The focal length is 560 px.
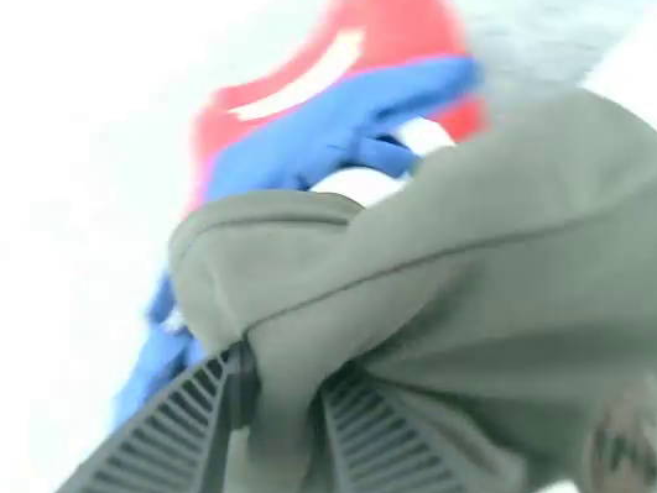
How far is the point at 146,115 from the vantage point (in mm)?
430

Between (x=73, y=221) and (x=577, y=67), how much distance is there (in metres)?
0.365

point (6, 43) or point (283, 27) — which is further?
point (6, 43)

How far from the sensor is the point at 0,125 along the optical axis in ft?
1.570

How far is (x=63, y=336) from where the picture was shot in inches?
16.07

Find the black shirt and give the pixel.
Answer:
(468, 250)

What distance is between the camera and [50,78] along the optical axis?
47.2 cm

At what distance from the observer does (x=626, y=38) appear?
1.081ft

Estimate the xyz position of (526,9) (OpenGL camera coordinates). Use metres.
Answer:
(0.120, 0.145, -0.352)

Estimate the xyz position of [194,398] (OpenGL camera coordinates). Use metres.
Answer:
(-0.026, -0.029, -0.106)

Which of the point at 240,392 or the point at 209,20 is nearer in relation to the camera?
the point at 240,392

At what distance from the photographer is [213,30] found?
0.427m

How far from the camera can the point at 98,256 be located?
41.5 cm

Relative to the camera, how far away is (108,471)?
0.281ft

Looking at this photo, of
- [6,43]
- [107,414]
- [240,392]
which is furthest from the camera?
[6,43]

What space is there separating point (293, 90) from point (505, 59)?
5.23 inches

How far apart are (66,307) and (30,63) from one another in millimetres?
227

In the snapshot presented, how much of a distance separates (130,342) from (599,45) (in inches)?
13.88
